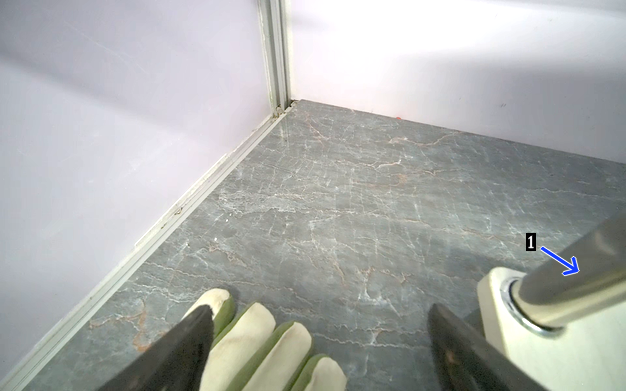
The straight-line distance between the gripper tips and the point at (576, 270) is 0.116 meters.
